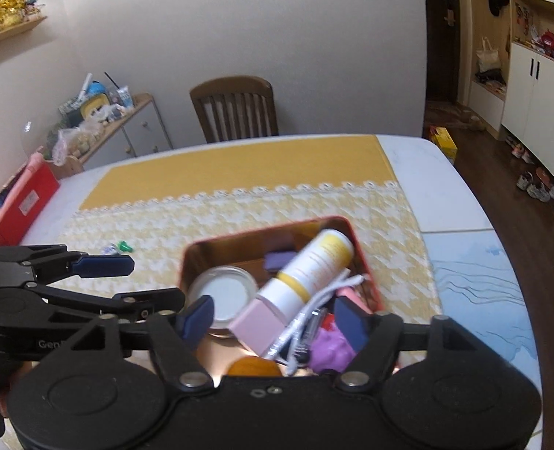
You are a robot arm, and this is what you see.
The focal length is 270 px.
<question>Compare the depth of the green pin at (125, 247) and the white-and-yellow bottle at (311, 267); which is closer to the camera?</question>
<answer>The white-and-yellow bottle</answer>
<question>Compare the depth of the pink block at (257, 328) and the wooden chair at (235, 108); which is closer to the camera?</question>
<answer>The pink block</answer>
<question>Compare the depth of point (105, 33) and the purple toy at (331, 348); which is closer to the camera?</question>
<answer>The purple toy at (331, 348)</answer>
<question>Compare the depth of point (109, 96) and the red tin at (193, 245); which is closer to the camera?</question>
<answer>The red tin at (193, 245)</answer>
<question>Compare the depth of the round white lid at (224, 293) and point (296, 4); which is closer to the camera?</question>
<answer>The round white lid at (224, 293)</answer>
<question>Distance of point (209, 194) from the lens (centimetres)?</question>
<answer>About 45.8 cm</answer>
